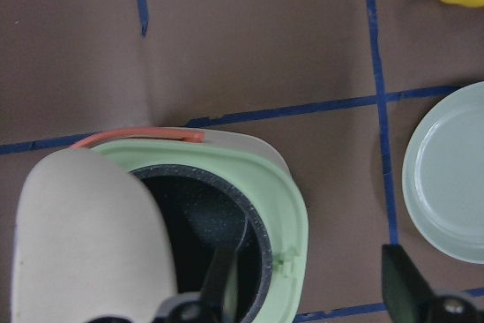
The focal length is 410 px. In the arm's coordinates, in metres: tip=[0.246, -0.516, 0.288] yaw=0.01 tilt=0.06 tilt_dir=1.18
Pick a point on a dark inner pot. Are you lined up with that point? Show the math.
Dark inner pot: pixel (201, 216)
Where the gripper would land: (291, 198)
Offset right in the image ≈ -0.074 m
Offset up in the image ≈ -0.031 m
Image right, in the arm's axes = (cos(yaw), sin(yaw)) = (cos(0.01), sin(0.01)) = (1.000, 0.010)
Image up, in the arm's axes = (-sin(yaw), cos(yaw)) = (-0.010, 1.000)
Move = offset right × image right + offset up × image up = -0.074 × (1.000, 0.010) + (-0.031) × (-0.010, 1.000) = (-0.074, -0.032) m
Target = tip + move = (0.246, -0.516) + (-0.074, -0.032) = (0.172, -0.548) m
Distance to move = √((-0.074)² + (-0.032)²) = 0.081 m
Lined up (within 0.02 m)? 0.081 ≥ 0.02, so no
